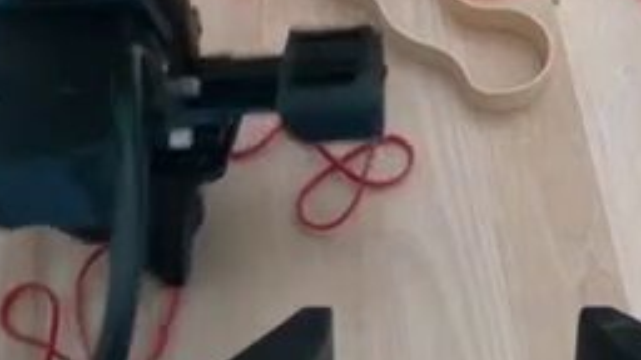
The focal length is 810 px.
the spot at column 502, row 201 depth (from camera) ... 34.1 cm
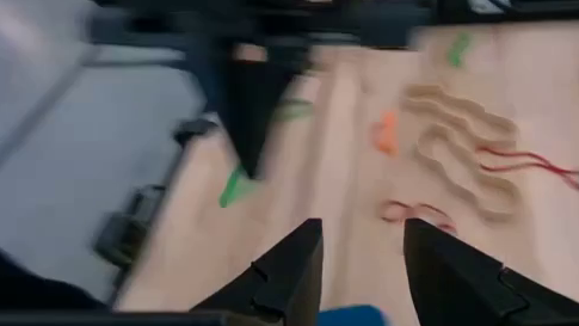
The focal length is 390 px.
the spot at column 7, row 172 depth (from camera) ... 195.6 cm
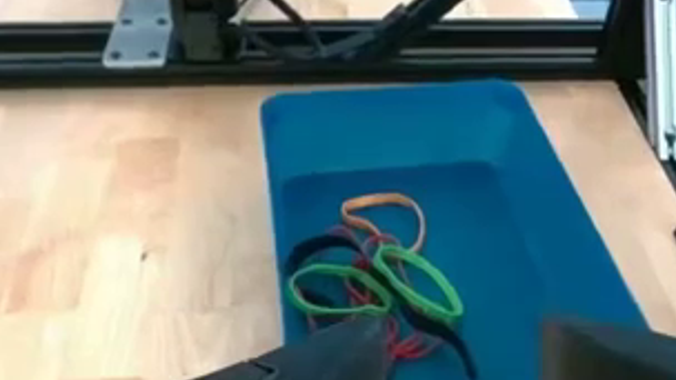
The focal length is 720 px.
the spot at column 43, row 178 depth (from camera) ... 53.4 cm
